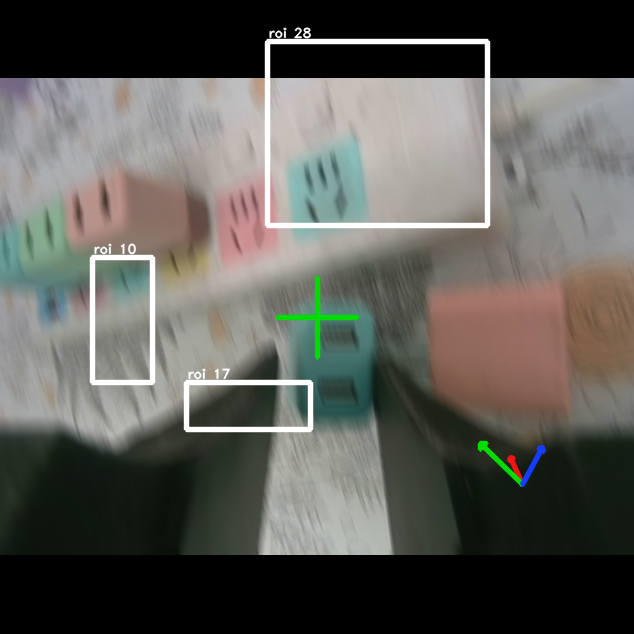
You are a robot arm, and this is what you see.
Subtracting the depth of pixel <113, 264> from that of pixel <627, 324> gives -77 mm.
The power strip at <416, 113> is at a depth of 149 mm.
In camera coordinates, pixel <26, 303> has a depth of 363 mm.
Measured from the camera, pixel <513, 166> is 155 mm away.
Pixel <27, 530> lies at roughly 34 mm from the camera.
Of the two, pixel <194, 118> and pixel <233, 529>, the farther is pixel <194, 118>.
